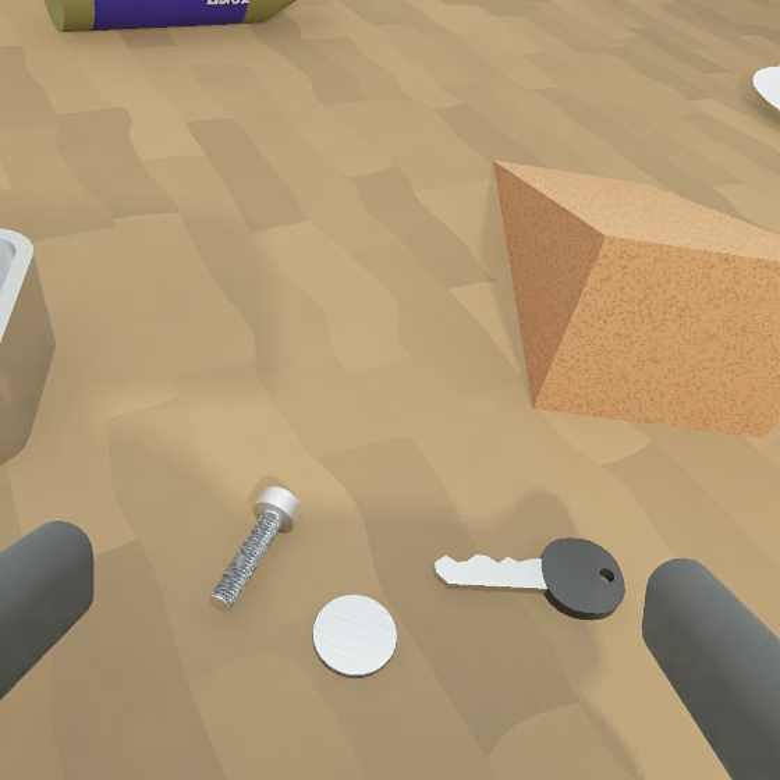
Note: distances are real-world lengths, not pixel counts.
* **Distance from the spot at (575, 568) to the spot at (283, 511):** 8cm
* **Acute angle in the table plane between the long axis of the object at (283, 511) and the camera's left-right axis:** 69 degrees
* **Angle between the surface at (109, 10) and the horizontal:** 66 degrees
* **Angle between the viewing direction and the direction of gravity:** 46 degrees
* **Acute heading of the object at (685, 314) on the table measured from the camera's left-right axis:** 88 degrees
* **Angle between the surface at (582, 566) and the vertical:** 90 degrees
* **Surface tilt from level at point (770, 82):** 26 degrees
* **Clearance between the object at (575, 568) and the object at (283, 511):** 4cm
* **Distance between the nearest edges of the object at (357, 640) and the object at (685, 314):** 9cm
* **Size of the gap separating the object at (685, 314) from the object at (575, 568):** 5cm
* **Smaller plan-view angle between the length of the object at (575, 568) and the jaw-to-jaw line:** 5 degrees
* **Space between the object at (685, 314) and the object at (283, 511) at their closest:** 9cm
